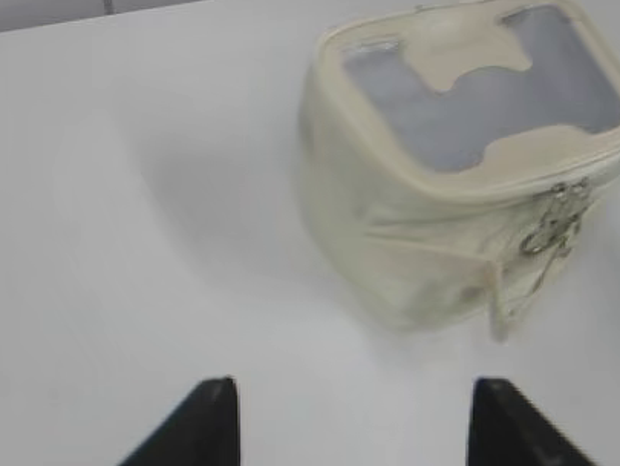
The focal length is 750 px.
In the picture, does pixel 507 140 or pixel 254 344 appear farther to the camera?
pixel 254 344

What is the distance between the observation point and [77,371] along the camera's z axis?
450 millimetres

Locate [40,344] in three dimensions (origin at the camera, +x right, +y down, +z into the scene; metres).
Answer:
(-0.161, 0.066, 0.460)

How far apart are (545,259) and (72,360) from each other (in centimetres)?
28.7

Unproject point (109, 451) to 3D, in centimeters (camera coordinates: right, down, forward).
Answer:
(-11.0, 12.0, 42.1)

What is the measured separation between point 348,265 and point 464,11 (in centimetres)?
17.4

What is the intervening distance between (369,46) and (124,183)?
21.4cm

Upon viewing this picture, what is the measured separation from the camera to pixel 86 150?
1.846ft

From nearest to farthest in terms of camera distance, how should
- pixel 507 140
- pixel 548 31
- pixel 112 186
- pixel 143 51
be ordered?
pixel 507 140 → pixel 548 31 → pixel 112 186 → pixel 143 51

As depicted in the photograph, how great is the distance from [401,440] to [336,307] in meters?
0.097

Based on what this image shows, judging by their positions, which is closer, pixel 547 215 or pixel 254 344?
pixel 547 215

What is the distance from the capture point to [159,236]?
516 millimetres

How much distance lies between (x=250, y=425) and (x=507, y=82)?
24.6 cm

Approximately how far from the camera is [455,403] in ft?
1.468

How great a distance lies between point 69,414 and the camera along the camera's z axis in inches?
17.06

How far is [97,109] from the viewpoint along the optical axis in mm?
591

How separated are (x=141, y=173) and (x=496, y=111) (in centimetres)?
26.6

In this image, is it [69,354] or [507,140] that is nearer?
[507,140]

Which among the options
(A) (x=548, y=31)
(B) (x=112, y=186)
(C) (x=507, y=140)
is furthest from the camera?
(B) (x=112, y=186)

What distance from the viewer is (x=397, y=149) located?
1.269 feet

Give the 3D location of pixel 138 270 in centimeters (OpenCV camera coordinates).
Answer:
(-11.2, 2.4, 49.8)

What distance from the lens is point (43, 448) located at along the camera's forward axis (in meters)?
0.421

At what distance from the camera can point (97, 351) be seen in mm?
459
